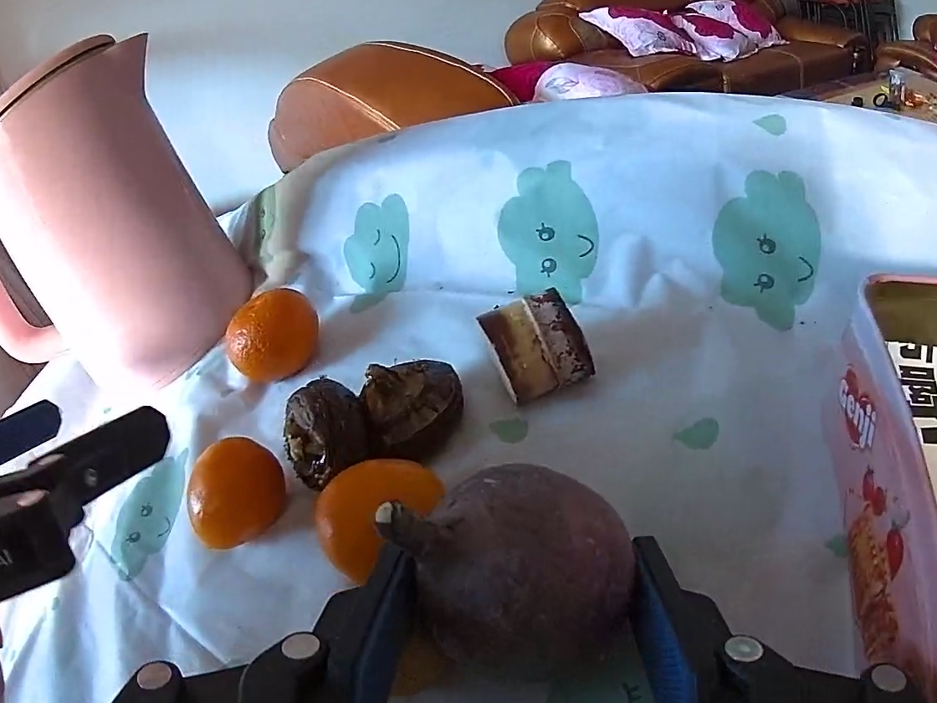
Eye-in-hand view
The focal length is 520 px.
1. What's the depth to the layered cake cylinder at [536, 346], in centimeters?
about 16.0 cm
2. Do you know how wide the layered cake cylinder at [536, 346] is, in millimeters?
about 28 mm
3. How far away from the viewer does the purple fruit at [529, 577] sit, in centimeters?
about 9.3 cm
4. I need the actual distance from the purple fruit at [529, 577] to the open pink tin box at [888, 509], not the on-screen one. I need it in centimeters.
about 8.0 cm
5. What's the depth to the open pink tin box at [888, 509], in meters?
about 0.091 m
